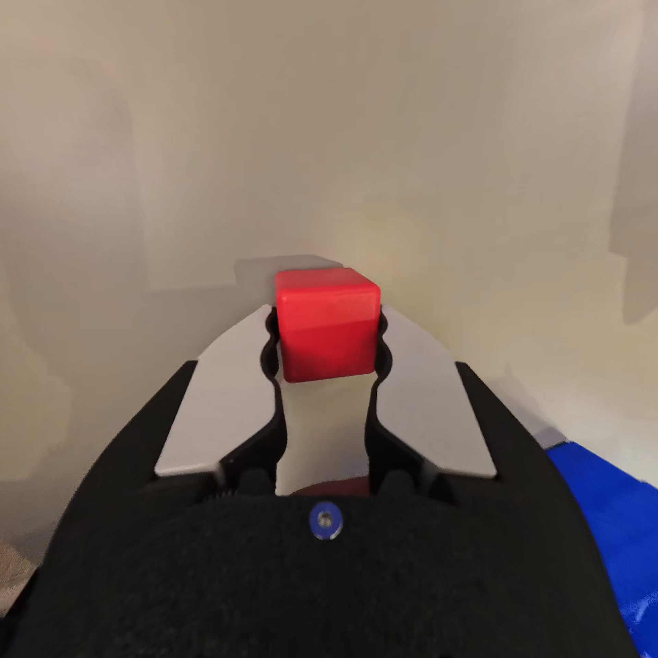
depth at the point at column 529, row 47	132 mm
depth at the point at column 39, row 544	173 mm
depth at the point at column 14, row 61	97 mm
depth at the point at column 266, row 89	116 mm
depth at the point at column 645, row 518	192 mm
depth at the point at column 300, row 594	41 mm
